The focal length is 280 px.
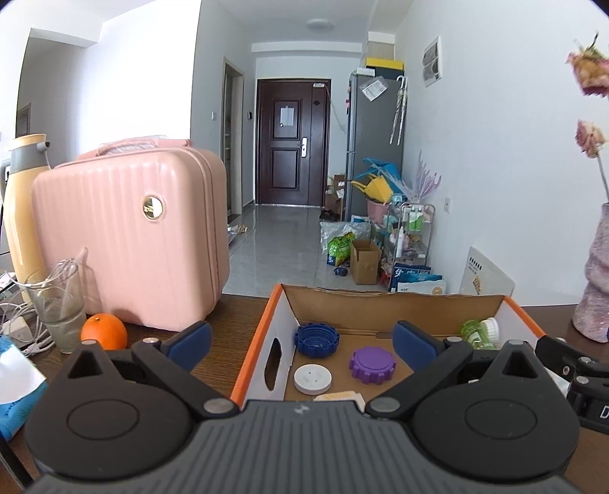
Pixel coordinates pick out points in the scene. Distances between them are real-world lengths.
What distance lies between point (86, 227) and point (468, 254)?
1.481 metres

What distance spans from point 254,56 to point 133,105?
8.001 feet

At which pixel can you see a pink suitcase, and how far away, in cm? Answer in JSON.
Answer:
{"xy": [129, 236], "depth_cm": 28.7}

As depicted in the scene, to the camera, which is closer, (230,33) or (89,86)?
(89,86)

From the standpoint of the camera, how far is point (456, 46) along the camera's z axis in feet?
3.900

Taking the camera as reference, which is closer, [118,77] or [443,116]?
[443,116]

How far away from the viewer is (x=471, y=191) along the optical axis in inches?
50.23

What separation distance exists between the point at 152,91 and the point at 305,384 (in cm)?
285.1

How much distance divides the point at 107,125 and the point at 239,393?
3.171 metres

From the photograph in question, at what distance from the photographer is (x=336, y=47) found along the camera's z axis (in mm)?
3408

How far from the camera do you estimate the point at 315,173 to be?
4441 mm

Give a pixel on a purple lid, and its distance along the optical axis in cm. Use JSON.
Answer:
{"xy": [372, 364], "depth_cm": 29.3}

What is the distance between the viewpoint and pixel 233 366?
0.307 metres

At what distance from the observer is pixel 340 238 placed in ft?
8.075

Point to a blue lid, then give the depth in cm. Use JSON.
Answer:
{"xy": [316, 339], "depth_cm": 33.0}

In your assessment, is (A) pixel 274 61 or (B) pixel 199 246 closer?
(B) pixel 199 246

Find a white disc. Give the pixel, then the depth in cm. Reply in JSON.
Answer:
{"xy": [312, 378], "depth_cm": 28.4}

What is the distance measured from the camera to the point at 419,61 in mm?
1888

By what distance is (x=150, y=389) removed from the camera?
5.9 cm

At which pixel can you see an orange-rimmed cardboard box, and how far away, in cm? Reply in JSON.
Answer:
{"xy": [263, 334], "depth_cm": 26.2}

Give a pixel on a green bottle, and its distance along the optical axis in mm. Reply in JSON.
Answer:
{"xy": [476, 333], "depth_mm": 317}

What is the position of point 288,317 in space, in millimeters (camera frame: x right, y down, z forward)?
(-18, 80, 347)

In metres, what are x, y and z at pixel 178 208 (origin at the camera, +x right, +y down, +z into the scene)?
(-0.131, -0.047, 0.278)
